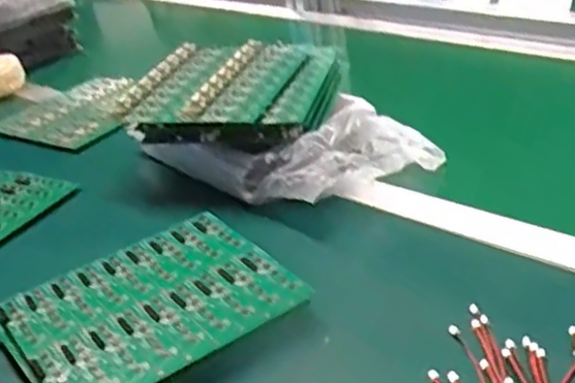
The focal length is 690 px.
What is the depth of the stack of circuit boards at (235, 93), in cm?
74.3
